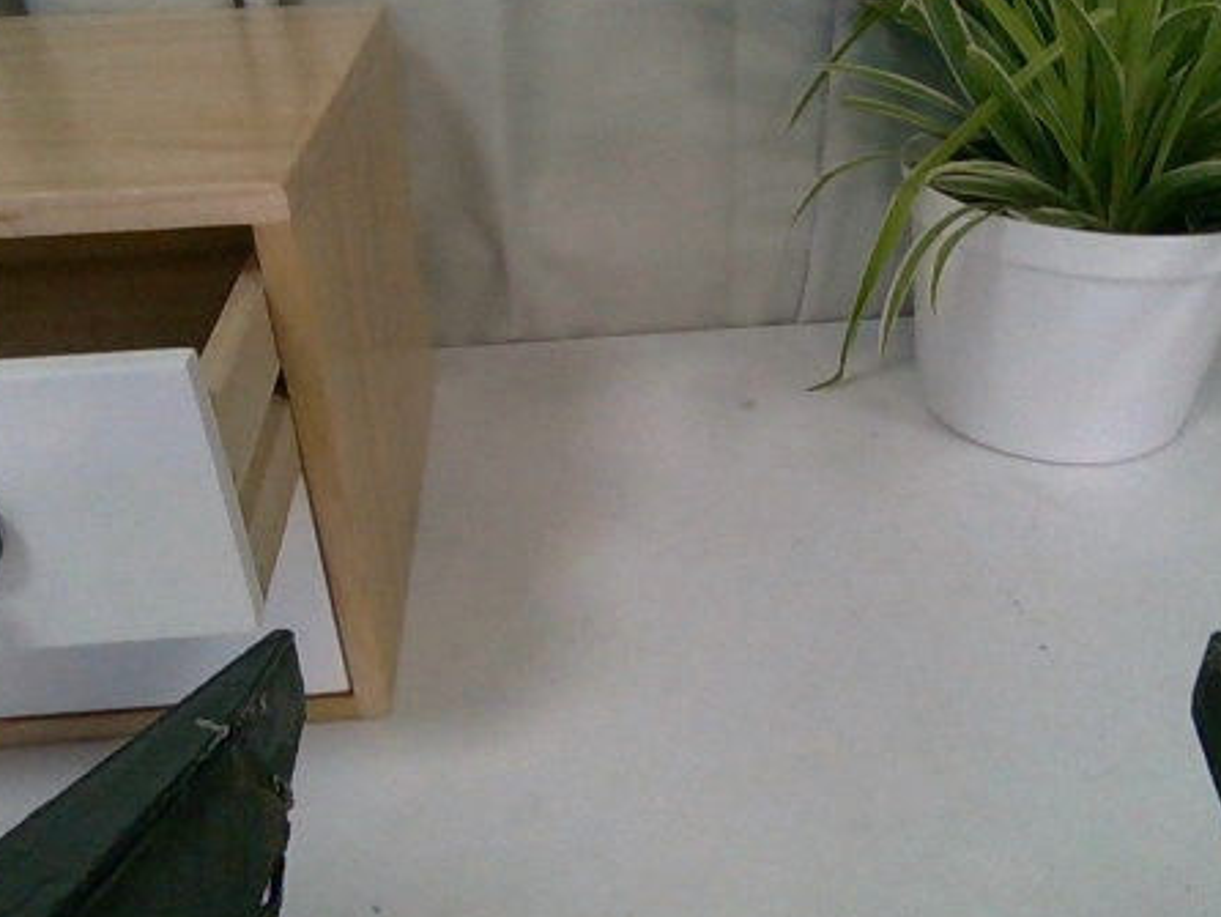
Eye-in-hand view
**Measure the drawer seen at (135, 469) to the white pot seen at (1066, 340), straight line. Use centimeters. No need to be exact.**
approximately 41 centimeters

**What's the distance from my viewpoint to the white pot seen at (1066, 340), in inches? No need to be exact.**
approximately 20 inches

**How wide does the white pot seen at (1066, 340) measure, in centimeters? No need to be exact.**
approximately 14 centimeters

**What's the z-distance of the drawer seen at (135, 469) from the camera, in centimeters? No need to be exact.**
approximately 25 centimeters

